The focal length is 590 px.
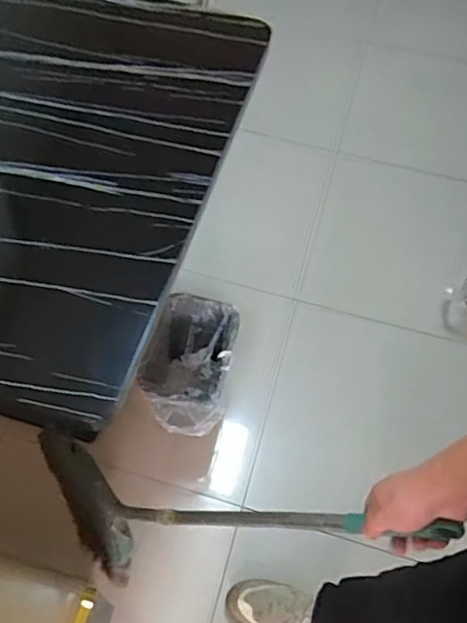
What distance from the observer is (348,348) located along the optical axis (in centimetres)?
167.9

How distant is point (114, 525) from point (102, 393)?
44.1 centimetres

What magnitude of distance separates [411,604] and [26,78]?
1.018 metres

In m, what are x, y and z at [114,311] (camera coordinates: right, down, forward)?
(-0.155, 0.003, 0.752)

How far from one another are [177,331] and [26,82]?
617 mm

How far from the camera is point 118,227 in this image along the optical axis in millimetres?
826

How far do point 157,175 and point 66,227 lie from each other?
0.162 meters

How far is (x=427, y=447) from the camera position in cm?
164.7

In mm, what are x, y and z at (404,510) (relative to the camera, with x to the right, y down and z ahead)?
(169, 200, 586)

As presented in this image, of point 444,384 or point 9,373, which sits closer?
point 9,373

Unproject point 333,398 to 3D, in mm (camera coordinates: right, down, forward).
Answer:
(279, 255, 1683)

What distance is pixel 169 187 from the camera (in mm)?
872

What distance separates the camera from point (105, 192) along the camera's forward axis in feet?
2.830

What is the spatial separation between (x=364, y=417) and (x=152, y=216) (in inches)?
41.75

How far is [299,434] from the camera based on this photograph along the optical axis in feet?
5.446

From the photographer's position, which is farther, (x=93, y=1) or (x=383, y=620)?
(x=93, y=1)

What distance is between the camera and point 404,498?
1.904 ft

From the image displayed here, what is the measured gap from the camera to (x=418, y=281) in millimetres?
2292

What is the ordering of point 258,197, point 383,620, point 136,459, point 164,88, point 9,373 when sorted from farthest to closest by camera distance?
point 258,197 → point 136,459 → point 164,88 → point 383,620 → point 9,373

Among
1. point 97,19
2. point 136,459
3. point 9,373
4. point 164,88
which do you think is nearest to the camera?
point 9,373

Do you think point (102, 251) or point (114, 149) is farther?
point (114, 149)

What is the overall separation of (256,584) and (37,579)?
0.535m

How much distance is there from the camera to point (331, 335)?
5.506 ft
